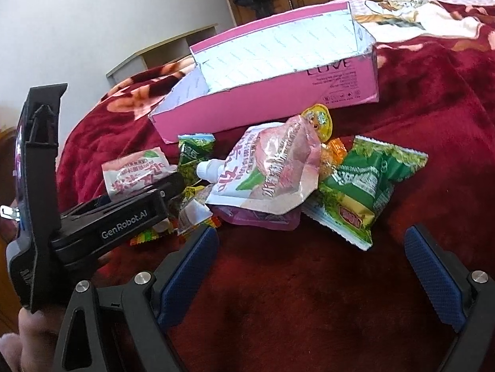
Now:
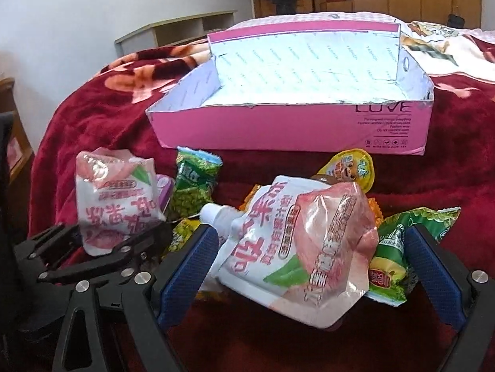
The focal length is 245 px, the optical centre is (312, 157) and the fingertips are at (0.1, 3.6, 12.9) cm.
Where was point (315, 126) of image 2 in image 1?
[280, 95]
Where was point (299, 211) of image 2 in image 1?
[259, 140]
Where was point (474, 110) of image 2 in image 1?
[424, 57]
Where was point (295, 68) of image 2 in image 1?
[268, 60]
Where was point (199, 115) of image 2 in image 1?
[190, 106]
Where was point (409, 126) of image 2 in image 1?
[357, 78]
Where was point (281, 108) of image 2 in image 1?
[251, 86]
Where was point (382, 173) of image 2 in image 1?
[342, 121]
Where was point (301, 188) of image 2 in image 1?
[262, 128]
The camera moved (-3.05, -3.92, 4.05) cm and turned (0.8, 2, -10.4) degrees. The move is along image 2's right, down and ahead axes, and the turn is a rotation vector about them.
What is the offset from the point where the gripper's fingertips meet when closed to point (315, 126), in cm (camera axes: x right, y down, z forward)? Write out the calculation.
In image 1: (280, 95)
Lens distortion: too large to triangulate
Depth ≈ 19.5 cm
Right of the camera = (x - centre x) * depth / focal length = (315 - 312) * 19.5 / 245 = 0.2 cm
Down from the camera = (y - centre y) * depth / focal length = (126 - 157) * 19.5 / 245 = -2.5 cm
Offset = (right, down, depth) - fingertips = (0.2, -2.5, 19.5) - (0.1, 3.6, 12.9) = (0.1, -6.1, 6.6) cm
Would closing now pinch that exact spot? no
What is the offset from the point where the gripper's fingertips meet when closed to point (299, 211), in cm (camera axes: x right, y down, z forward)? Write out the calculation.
In image 1: (259, 140)
Lens distortion: small
Corrected for the turn = (259, 140) rotated by (-0.8, -2, 10.4) degrees = (254, 133)
Shift in y = 133 - 211 = -78 px
Pixels from centre = 133 - 157 = -24 px
Depth = (focal length * move down - pixels from centre * move ahead) / shift = (245 * (-3.92) - (-24) * 4.05) / (-78) = (-960.4 - (-97.2)) / (-78) = -863.2 / (-78) = 11.1 cm
Right of the camera = (x - centre x) * depth / focal length = (299 - 312) * 11.1 / 245 = -0.6 cm
Down from the camera = (y - centre y) * depth / focal length = (211 - 157) * 11.1 / 245 = 2.4 cm
Offset = (right, down, depth) - fingertips = (-0.6, 2.4, 11.1) - (0.1, 3.6, 12.9) = (-0.7, -1.2, -1.8) cm
Would closing now pinch that exact spot? maybe
